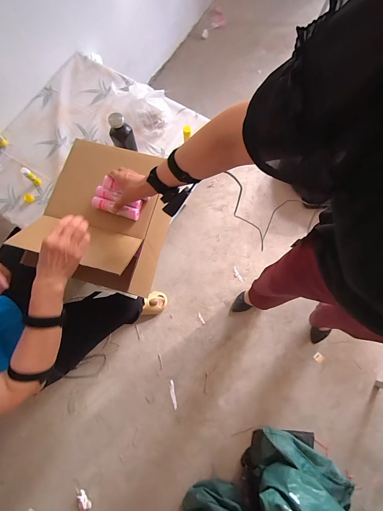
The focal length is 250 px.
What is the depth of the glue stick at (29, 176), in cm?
97.1
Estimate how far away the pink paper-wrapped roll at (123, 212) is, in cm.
65.4
